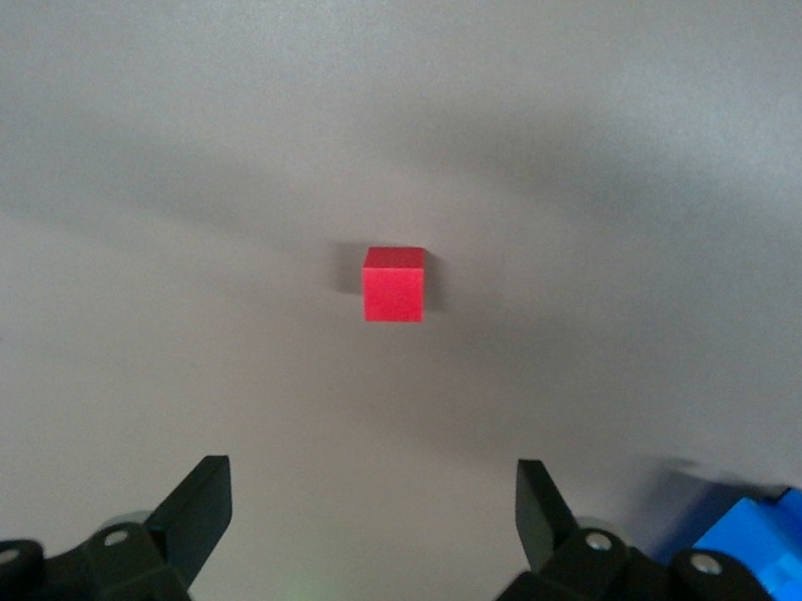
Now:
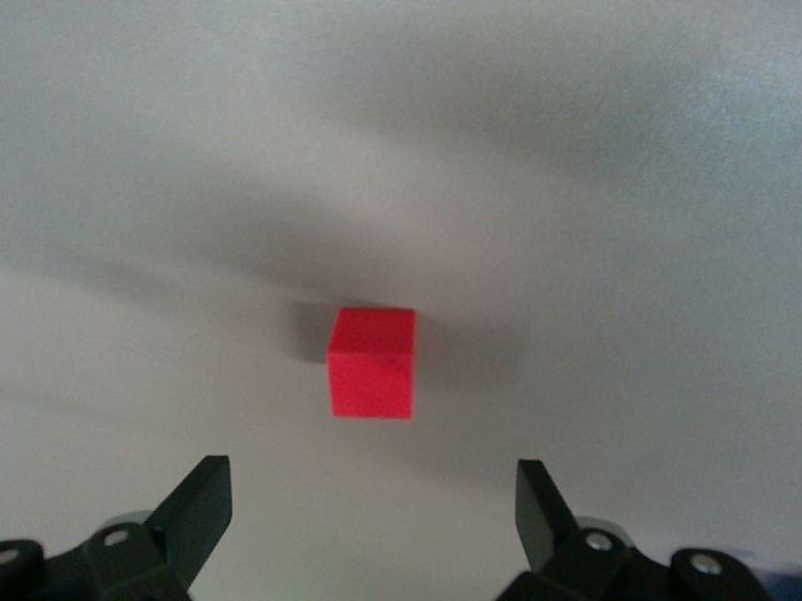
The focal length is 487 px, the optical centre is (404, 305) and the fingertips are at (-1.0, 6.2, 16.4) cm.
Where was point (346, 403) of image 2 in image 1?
[374, 309]
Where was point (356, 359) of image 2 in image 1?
[383, 273]
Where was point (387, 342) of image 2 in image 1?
[405, 263]
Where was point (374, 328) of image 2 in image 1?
[395, 256]
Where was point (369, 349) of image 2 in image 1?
[392, 266]
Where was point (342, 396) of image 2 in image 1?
[372, 302]
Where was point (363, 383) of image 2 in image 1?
[387, 292]
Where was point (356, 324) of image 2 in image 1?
[382, 254]
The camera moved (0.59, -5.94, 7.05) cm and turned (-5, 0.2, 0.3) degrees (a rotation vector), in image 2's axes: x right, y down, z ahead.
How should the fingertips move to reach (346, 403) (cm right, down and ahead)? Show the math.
Match in image 1: (374, 309)
Lens distortion: small
Without the rotation = (374, 309) rotated by (5, -0.2, -0.3) degrees = (372, 267)
Parallax in y = 267 - 403 = -136 px
Pixels from centre = 267 - 305 = -38 px
Depth = (focal length * move down - pixels from centre * move ahead) / parallax = (487 * (-5.94) - (-38) * 7.05) / (-136) = (-2892.78 - (-267.9)) / (-136) = -2624.88 / (-136) = 19.3 cm
Right of the camera = (x - centre x) * depth / focal length = (346 - 404) * 19.3 / 487 = -2.3 cm
Down from the camera = (y - centre y) * depth / focal length = (403 - 305) * 19.3 / 487 = 3.9 cm
From the fingertips = (right, down, depth) - fingertips = (-2.3, 3.9, 19.3) - (-1.0, 6.2, 16.4) = (-1.3, -2.3, 2.9) cm
Between the fingers? no
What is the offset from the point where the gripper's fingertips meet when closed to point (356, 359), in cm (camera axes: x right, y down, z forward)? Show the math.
Match in image 1: (383, 273)
Lens distortion: small
Without the rotation = (383, 273) rotated by (5, -0.2, -0.3) degrees = (381, 230)
Parallax in y = 230 - 359 = -129 px
Pixels from centre = 230 - 305 = -75 px
Depth = (focal length * move down - pixels from centre * move ahead) / parallax = (487 * (-5.94) - (-75) * 7.05) / (-129) = (-2892.78 - (-528.75)) / (-129) = -2364.03 / (-129) = 18.3 cm
Right of the camera = (x - centre x) * depth / focal length = (356 - 404) * 18.3 / 487 = -1.8 cm
Down from the camera = (y - centre y) * depth / focal length = (359 - 305) * 18.3 / 487 = 2.0 cm
From the fingertips = (right, down, depth) - fingertips = (-1.8, 2.0, 18.3) - (-1.0, 6.2, 16.4) = (-0.8, -4.2, 1.9) cm
Between the fingers? no
